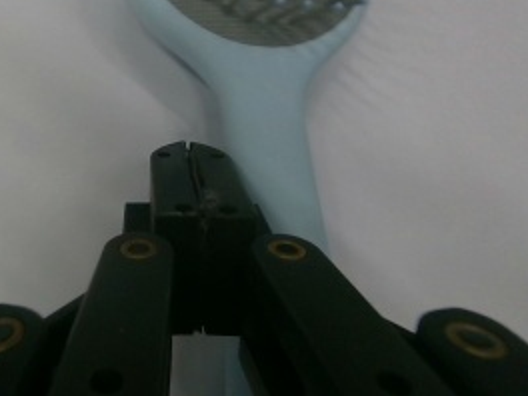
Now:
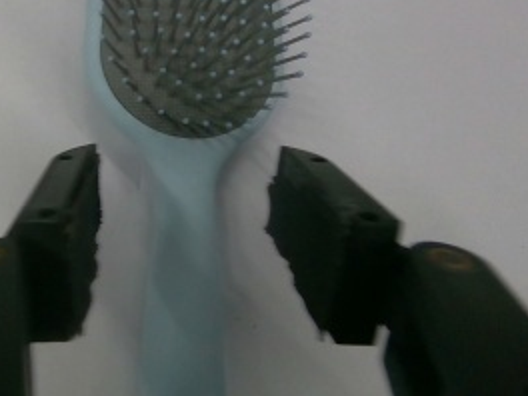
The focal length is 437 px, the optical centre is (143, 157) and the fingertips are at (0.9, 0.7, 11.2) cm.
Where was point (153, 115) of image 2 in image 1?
[217, 15]
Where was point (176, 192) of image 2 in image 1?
[256, 111]
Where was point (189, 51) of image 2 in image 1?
out of view
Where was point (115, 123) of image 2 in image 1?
[166, 31]
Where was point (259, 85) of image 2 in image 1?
out of view
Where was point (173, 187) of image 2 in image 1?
[251, 104]
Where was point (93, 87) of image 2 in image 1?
out of view
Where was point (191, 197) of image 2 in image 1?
[275, 116]
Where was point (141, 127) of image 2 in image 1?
[202, 33]
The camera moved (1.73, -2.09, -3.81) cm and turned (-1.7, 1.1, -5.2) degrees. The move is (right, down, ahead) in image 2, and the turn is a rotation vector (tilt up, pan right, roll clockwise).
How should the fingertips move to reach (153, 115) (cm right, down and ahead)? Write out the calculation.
Same point in image 1: (217, 15)
Lens distortion: small
Corrected for the turn = (217, 15) rotated by (1.7, -1.1, 5.2) degrees = (222, 8)
Shift in y = 8 − 115 = -107 px
Pixels from centre = 8 − 157 = -149 px
Depth = (focal length × move down − pixels from centre × move ahead) ÷ shift = (437 × (-2.09) − (-149) × (-3.81)) ÷ (-107) = (-913.33 − 567.69) ÷ (-107) = -1481.02 ÷ (-107) = 13.8 cm
Right of the camera = (x − centre x) × depth ÷ focal length = (153 − 143) × 13.8 ÷ 437 = 0.3 cm
Down from the camera = (y − centre y) × depth ÷ focal length = (115 − 157) × 13.8 ÷ 437 = -1.3 cm
From the fingertips = (right, down, depth) − fingertips = (0.3, -1.3, 13.8) − (0.9, 0.7, 11.2) = (-0.6, -2.0, 2.6) cm
Would closing now pinch that exact spot? no
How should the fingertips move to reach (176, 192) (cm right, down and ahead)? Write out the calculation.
Same point in image 1: (256, 111)
Lens distortion: small
Corrected for the turn = (256, 111) rotated by (1.7, -1.1, 5.2) degrees = (252, 108)
Shift in y = 108 − 192 = -84 px
Pixels from centre = 108 − 157 = -49 px
Depth = (focal length × move down − pixels from centre × move ahead) ÷ shift = (437 × (-2.09) − (-49) × (-3.81)) ÷ (-84) = (-913.33 − 186.69) ÷ (-84) = -1100.02 ÷ (-84) = 13.1 cm
Right of the camera = (x − centre x) × depth ÷ focal length = (176 − 143) × 13.1 ÷ 437 = 1.0 cm
Down from the camera = (y − centre y) × depth ÷ focal length = (192 − 157) × 13.1 ÷ 437 = 1.0 cm
From the fingertips = (right, down, depth) − fingertips = (1.0, 1.0, 13.1) − (0.9, 0.7, 11.2) = (0.1, 0.3, 1.9) cm
Would closing now pinch that exact spot? no
